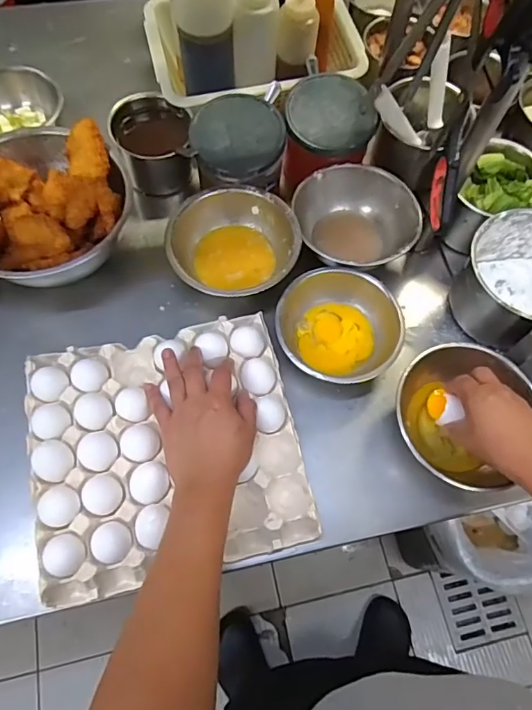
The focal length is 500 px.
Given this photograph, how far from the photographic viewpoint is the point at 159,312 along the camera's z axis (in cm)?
68.0

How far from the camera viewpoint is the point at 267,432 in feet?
1.91

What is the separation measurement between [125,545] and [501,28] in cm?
59.8

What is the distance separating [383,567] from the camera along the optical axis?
135.1 centimetres

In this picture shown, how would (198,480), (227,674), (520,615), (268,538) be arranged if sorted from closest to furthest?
(198,480), (268,538), (227,674), (520,615)

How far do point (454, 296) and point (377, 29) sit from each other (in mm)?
469

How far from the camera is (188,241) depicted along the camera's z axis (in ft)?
2.16

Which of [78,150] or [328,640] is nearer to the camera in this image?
[78,150]

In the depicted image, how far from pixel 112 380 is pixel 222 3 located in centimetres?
51.2

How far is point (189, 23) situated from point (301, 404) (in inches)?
20.94

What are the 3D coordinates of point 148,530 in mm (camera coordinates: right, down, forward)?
(-121, 180, 515)

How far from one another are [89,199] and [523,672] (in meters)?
1.49

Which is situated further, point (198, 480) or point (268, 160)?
point (268, 160)

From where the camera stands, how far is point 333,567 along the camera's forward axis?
4.392 feet

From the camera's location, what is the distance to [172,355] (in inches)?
22.76

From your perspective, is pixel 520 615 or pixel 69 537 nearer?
pixel 69 537

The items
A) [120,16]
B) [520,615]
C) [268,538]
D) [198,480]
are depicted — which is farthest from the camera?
[520,615]

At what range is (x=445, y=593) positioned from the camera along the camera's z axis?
1350 millimetres

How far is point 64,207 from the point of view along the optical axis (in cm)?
64.4

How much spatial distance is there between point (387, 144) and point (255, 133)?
0.659ft

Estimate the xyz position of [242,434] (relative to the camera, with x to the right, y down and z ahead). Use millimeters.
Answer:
(-24, 82, 515)

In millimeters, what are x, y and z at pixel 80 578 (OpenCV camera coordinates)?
(-186, 224, 503)

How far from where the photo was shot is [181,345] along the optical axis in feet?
1.99
